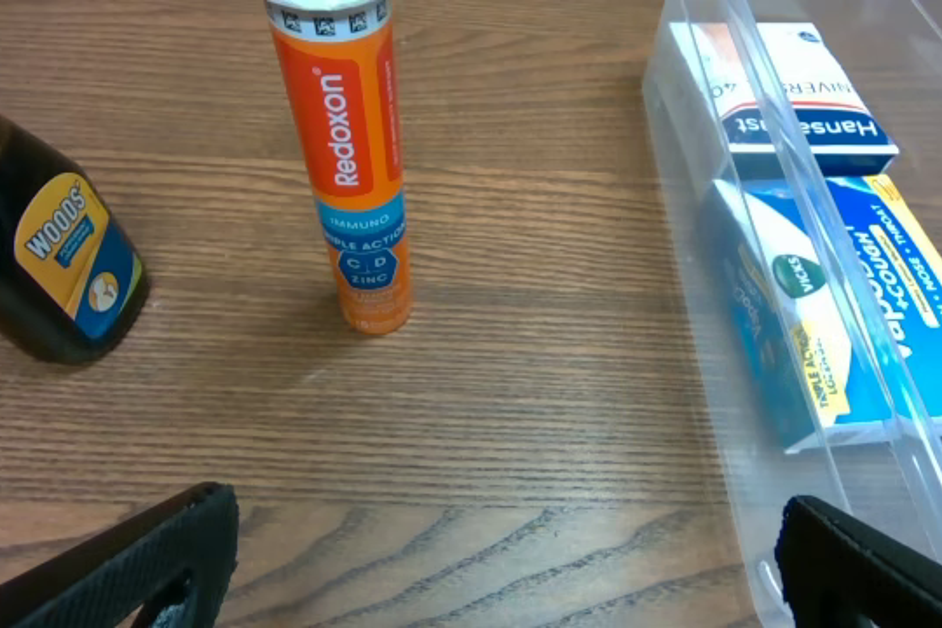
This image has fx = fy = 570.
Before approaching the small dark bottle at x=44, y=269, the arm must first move 13.9 cm to the left and 1.0 cm up.
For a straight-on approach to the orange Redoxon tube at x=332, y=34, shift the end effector 3.6 cm to the left and 7.3 cm up.
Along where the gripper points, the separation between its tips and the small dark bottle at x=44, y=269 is 8.7 cm.
